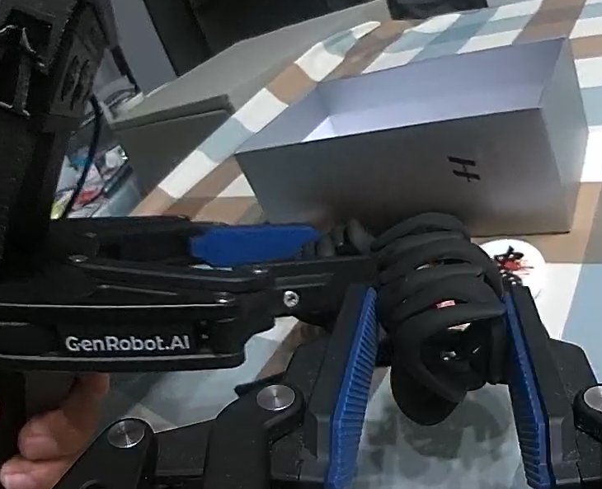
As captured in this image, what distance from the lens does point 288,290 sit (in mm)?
158

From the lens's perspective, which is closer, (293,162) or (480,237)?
(480,237)

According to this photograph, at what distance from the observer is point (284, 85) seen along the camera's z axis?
0.608 metres

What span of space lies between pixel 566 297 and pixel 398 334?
102 millimetres

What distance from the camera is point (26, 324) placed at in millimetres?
117

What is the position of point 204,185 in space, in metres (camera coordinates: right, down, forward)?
(-0.095, -0.054, 0.489)

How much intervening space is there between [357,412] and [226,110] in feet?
1.801

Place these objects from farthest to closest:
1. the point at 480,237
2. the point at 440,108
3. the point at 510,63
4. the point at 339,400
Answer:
the point at 440,108
the point at 510,63
the point at 480,237
the point at 339,400

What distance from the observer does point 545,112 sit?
0.181m

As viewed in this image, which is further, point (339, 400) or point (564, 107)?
point (564, 107)

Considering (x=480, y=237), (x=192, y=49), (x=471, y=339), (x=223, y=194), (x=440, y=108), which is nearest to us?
(x=471, y=339)

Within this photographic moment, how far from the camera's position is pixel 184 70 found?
2911 millimetres

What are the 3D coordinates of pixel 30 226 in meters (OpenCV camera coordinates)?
(-0.082, -0.002, 0.138)

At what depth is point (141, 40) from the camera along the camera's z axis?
2922mm

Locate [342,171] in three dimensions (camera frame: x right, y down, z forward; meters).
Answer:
(0.021, -0.037, 0.259)

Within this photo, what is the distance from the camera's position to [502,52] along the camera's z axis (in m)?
0.259

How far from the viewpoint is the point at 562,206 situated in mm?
199

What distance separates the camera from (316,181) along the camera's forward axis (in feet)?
0.899

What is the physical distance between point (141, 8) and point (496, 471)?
3179 millimetres

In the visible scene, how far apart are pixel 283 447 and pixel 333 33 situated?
0.680 meters

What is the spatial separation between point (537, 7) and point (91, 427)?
0.619 m

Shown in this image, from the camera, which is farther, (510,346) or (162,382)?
(162,382)

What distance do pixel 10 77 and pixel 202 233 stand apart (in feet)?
0.387
